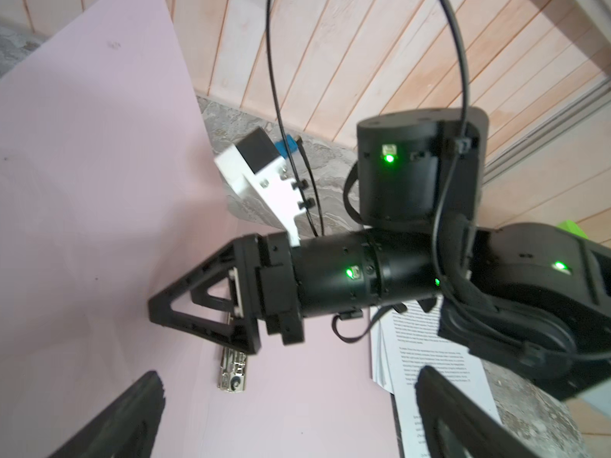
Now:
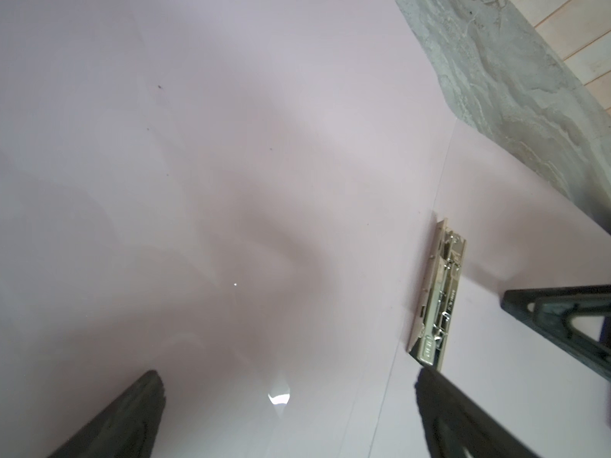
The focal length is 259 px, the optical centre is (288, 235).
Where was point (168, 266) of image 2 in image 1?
[23, 409]
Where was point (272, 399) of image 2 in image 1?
out of view
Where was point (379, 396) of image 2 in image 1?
[202, 427]
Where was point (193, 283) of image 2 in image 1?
[43, 412]
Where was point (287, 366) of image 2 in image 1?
hidden
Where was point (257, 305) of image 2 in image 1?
[94, 406]
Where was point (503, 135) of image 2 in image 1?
hidden
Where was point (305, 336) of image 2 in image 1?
hidden
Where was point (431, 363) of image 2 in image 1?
[241, 389]
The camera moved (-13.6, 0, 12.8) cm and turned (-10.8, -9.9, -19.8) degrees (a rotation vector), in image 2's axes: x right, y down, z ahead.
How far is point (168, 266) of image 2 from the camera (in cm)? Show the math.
Same point in image 1: (23, 409)
Lens distortion: small, but non-square pixels can throw off triangulation
Depth ≈ 12.4 cm
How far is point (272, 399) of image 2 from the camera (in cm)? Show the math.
Same point in image 1: out of view, so can't triangulate
Depth ≈ 13.2 cm
